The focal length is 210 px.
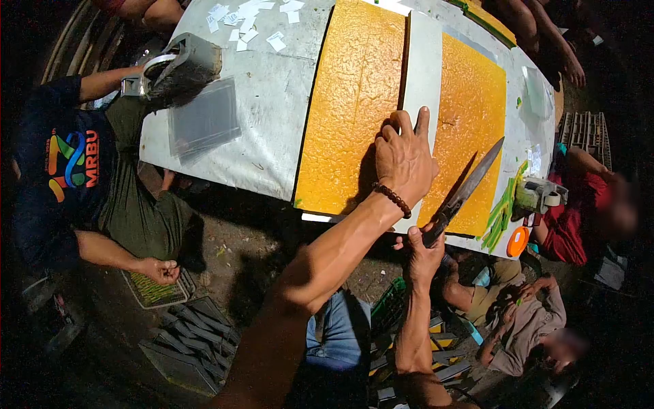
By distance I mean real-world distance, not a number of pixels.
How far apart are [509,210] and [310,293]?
53.5cm

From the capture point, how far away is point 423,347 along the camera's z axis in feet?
1.010

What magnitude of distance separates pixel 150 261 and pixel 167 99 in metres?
0.405

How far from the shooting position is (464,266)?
1.189 meters

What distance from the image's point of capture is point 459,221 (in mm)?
381

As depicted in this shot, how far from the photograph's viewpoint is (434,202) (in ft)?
1.214

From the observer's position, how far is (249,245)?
3.456 ft

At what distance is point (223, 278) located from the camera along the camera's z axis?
1062 millimetres

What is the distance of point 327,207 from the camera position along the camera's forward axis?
1.156 ft

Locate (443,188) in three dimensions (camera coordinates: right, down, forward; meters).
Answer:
(0.216, -0.030, 0.365)

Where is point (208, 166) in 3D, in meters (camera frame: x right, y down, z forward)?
(-0.225, -0.069, 0.333)

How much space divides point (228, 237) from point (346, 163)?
927 millimetres

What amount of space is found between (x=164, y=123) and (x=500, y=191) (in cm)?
78.4

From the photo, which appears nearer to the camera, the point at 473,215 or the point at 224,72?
the point at 224,72

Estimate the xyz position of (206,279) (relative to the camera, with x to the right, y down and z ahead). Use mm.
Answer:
(-757, 461, 1044)

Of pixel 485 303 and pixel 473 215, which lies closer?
pixel 473 215

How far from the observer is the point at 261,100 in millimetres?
321

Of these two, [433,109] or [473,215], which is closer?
[433,109]

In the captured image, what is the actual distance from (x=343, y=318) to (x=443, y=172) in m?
0.514

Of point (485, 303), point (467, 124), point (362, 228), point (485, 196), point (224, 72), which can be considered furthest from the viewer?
point (485, 303)

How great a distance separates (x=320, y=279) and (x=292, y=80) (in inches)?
12.62

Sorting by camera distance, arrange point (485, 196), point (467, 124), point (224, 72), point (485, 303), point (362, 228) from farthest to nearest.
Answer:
1. point (485, 303)
2. point (485, 196)
3. point (467, 124)
4. point (224, 72)
5. point (362, 228)

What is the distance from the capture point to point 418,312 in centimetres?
33.2
